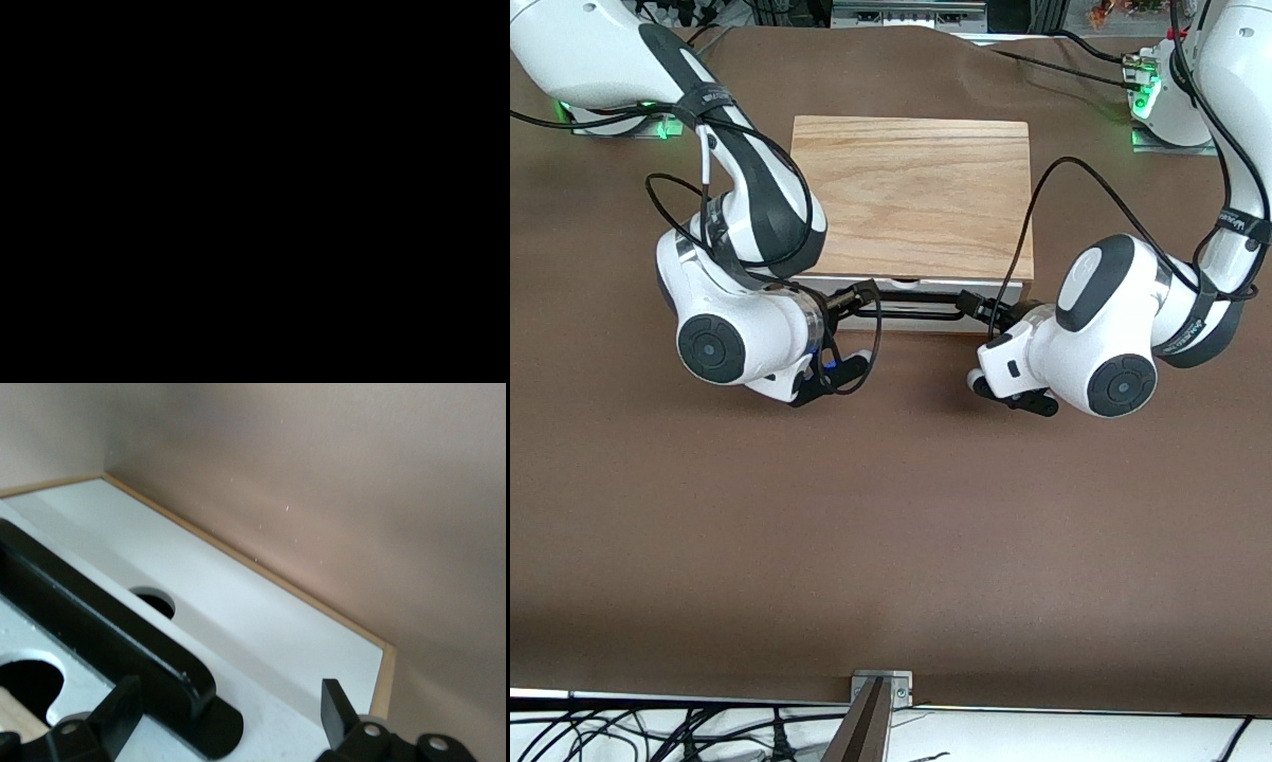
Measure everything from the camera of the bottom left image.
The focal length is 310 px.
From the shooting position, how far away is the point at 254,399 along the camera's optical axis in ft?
0.73

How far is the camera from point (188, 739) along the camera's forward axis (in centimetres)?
14.9

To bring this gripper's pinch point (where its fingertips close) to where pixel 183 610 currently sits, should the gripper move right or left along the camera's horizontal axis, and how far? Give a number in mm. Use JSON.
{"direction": "left", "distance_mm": 40}

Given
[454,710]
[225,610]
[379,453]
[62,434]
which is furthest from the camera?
[62,434]

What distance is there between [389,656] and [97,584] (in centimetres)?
21.6

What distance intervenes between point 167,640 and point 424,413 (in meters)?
0.20

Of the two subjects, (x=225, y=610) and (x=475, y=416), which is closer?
(x=475, y=416)

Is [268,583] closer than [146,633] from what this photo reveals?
No

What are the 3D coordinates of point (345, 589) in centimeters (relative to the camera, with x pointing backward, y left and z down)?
(-25.4, -7.5, 1.3)

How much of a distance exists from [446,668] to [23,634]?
11.67 inches

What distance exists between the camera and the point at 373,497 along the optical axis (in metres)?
0.21

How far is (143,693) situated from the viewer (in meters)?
0.16

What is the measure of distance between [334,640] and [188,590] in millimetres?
119

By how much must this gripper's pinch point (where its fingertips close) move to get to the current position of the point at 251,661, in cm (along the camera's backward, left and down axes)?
(-4.0, -0.9, -0.1)

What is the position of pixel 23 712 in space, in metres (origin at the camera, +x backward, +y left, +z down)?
(-0.147, 0.112, 0.067)

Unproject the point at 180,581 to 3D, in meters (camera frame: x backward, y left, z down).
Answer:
(-0.239, 0.059, 0.006)

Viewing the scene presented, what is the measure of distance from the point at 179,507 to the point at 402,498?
197 millimetres

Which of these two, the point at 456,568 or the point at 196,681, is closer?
the point at 196,681

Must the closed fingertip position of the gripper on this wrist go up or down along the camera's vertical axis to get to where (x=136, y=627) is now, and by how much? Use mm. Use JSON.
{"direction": "up", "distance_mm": 31}

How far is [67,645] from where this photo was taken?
0.17 metres

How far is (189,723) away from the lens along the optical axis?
0.499 ft

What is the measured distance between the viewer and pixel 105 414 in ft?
0.95

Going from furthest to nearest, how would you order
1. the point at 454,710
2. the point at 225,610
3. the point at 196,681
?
the point at 454,710, the point at 225,610, the point at 196,681

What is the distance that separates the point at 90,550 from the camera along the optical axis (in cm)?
23.5

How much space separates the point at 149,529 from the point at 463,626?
0.27 m

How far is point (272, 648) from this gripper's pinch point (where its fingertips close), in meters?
0.06

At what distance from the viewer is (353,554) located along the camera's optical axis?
23.7cm
